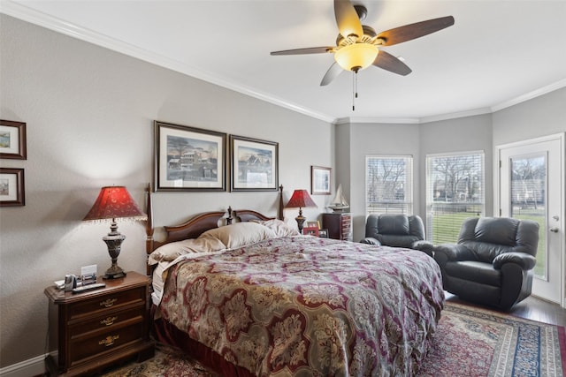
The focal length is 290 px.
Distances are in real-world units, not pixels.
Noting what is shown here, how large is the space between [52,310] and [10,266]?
0.46m

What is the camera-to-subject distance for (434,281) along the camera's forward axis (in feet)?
8.80

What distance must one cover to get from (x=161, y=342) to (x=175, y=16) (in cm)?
288

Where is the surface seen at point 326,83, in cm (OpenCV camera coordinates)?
(44, -106, 287)

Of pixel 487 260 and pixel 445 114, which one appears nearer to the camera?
pixel 487 260

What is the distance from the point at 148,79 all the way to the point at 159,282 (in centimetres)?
206

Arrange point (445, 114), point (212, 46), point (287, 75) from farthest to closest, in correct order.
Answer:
point (445, 114)
point (287, 75)
point (212, 46)

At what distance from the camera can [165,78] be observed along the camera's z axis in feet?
10.3

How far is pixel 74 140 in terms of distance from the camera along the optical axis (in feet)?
8.22

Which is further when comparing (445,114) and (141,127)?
(445,114)

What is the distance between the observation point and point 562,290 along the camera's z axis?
362cm

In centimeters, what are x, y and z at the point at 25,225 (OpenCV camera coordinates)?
(-203, 29, 225)

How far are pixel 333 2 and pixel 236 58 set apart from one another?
1415 millimetres

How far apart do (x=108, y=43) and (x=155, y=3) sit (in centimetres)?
82

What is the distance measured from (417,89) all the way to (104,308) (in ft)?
14.5

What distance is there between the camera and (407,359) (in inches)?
76.9

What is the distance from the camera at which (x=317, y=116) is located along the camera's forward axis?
5285 mm

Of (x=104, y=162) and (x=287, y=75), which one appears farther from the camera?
(x=287, y=75)

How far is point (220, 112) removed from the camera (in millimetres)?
3658

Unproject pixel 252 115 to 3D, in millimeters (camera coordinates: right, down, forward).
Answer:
(-436, -1048, 4074)

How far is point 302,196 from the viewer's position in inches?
174

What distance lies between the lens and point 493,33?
8.49ft

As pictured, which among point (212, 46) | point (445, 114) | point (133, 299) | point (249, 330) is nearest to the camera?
point (249, 330)
